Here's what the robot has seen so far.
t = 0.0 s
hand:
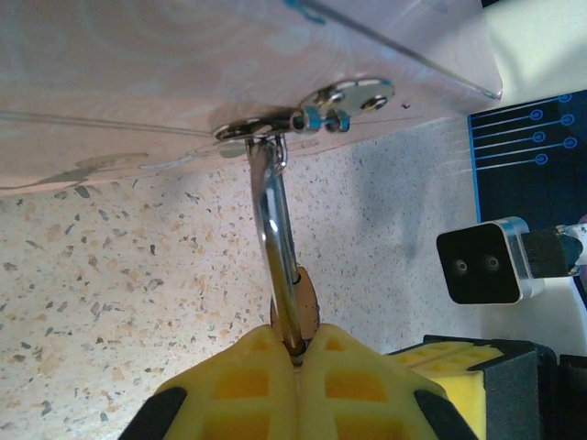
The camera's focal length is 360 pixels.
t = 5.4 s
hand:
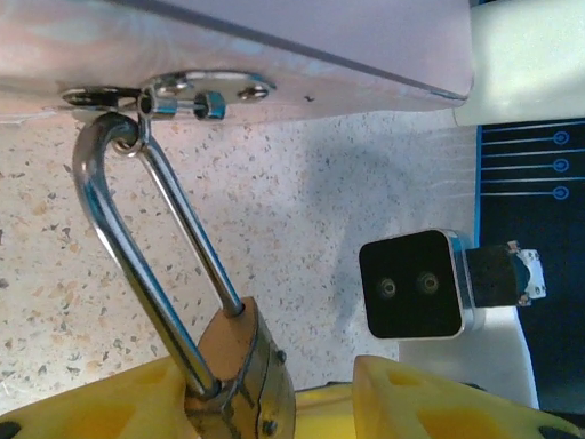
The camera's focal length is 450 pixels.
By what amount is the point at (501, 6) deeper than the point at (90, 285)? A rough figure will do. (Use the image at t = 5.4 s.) 0.31 metres, approximately.
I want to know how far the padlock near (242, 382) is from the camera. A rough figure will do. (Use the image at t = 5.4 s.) Around 0.08 metres.
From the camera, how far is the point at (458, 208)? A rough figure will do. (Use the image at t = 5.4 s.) 0.51 metres from the camera.
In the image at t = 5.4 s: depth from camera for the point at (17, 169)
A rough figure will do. Maybe 0.11 metres.
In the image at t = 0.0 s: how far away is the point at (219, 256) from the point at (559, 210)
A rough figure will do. 0.61 metres
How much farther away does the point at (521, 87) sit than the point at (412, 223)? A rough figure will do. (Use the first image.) Roughly 0.09 metres.
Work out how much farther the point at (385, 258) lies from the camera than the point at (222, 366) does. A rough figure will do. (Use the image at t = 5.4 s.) Just about 0.10 metres.
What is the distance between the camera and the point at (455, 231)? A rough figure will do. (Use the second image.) Roughly 0.18 metres.
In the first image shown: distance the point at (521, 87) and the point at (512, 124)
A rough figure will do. About 0.20 metres.
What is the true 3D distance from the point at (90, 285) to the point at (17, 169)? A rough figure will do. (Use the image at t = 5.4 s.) My estimate is 0.04 metres.
